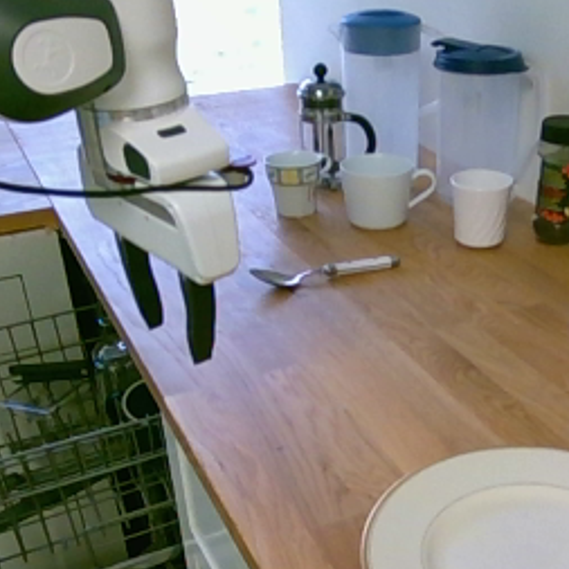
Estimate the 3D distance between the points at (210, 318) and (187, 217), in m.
0.118
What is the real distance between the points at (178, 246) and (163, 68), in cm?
12.8
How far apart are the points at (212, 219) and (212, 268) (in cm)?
3.7
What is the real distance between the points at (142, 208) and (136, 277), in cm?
9.7
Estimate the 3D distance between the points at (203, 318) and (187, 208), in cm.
11.9
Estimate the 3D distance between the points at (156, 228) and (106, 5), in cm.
16.7
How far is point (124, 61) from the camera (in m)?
0.595
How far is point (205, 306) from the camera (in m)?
0.722
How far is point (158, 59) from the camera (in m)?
0.626
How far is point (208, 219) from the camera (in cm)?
64.3
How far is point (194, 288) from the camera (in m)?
0.702
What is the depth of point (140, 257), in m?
0.771
